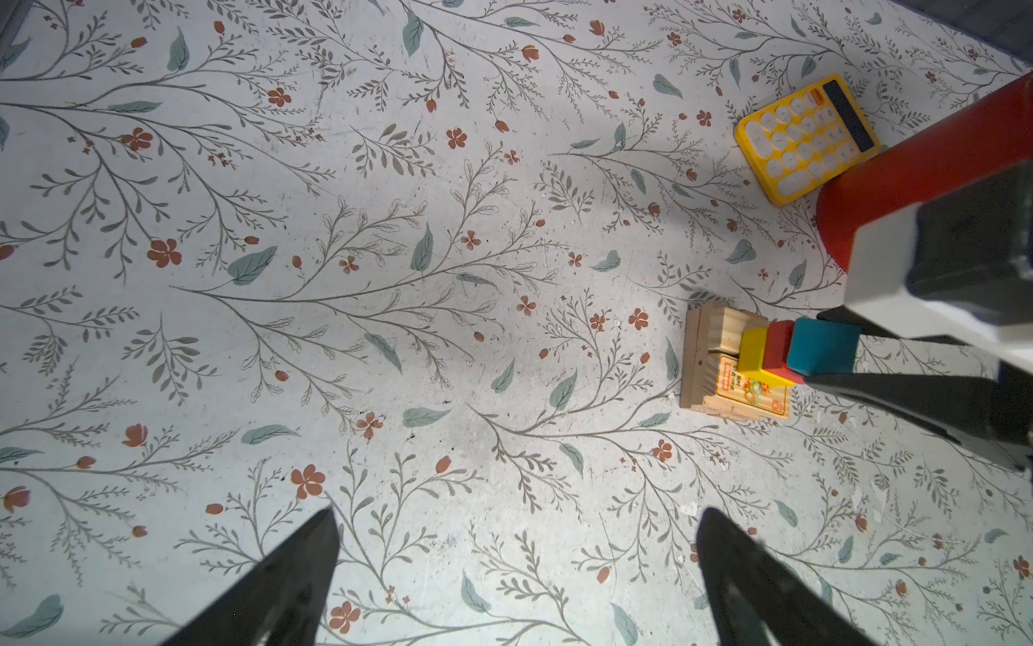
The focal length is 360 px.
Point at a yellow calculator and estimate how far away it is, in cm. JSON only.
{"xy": [801, 140], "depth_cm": 34.6}
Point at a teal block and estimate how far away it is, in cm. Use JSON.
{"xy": [823, 348], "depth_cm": 20.8}
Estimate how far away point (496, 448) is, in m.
0.253
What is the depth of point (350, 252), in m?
0.255
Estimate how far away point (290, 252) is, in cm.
24.7
